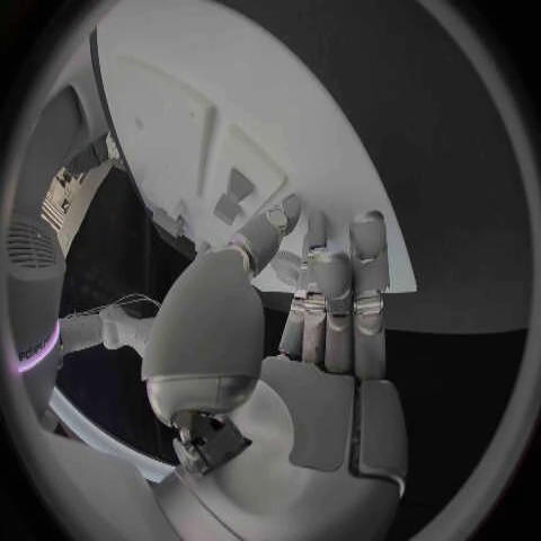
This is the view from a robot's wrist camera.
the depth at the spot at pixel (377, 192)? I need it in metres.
The spot at pixel (377, 192) sits about 0.085 metres away.
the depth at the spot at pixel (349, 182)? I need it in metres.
The spot at pixel (349, 182) sits about 0.090 metres away.
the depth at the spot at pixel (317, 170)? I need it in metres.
The spot at pixel (317, 170) sits about 0.094 metres away.
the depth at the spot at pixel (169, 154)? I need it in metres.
The spot at pixel (169, 154) sits about 0.122 metres away.
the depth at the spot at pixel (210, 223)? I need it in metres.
The spot at pixel (210, 223) sits about 0.222 metres away.
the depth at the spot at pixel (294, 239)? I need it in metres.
The spot at pixel (294, 239) sits about 0.166 metres away.
